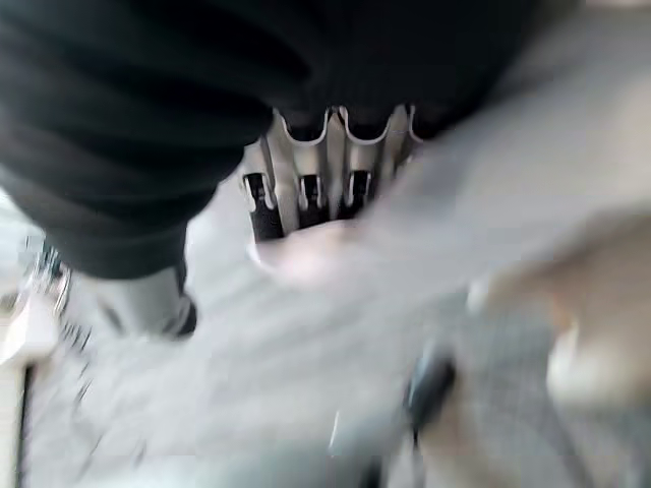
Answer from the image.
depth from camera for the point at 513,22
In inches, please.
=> 3.2 inches
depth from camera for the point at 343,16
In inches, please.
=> 2.7 inches
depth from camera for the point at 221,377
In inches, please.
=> 40.4 inches
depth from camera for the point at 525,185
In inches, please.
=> 4.2 inches
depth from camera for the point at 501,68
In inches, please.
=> 3.4 inches
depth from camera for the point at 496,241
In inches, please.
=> 4.8 inches
